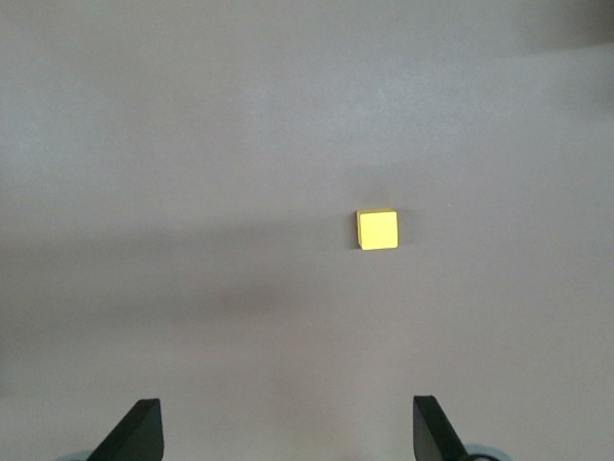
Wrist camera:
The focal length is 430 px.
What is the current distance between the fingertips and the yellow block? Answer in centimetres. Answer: about 43.6 centimeters
